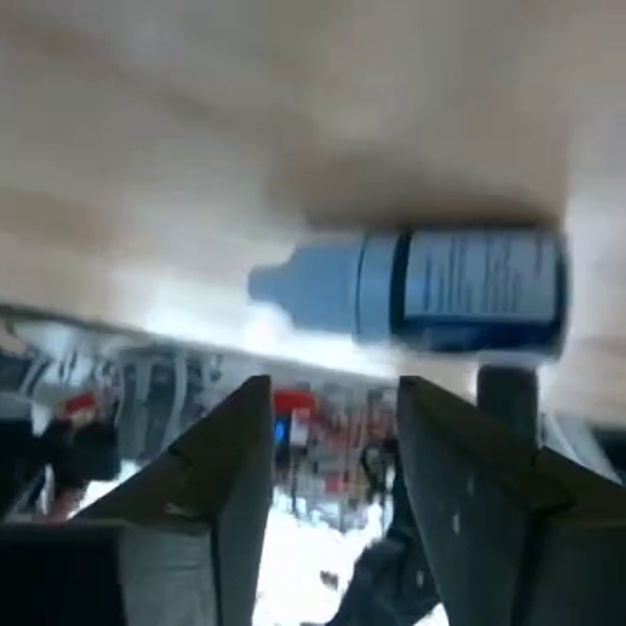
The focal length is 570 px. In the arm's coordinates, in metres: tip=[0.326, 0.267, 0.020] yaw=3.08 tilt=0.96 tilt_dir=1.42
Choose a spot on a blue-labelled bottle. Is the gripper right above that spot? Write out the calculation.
Blue-labelled bottle: pixel (425, 291)
Spot straight below the gripper: (361, 288)
Error right in the picture: about 0.006 m
Error up in the picture: about 0.033 m
Picture right, in the arm's axes = (cos(yaw), sin(yaw)) = (cos(3.08), sin(3.08)) = (-0.998, 0.062)
Picture up, in the arm's axes = (-sin(yaw), cos(yaw)) = (-0.062, -0.998)
Move = error right * picture right + error up * picture up = 0.006 * (-0.998, 0.062) + 0.033 * (-0.062, -0.998) = (-0.008, -0.033) m
Goal = tip + move = (0.326, 0.267) + (-0.008, -0.033) = (0.318, 0.234) m
Distance to move = sqrt((-0.008)^2 + (-0.033)^2) = 0.034 m
Lined up (within 0.02 m)? 0.034 >= 0.02, so no
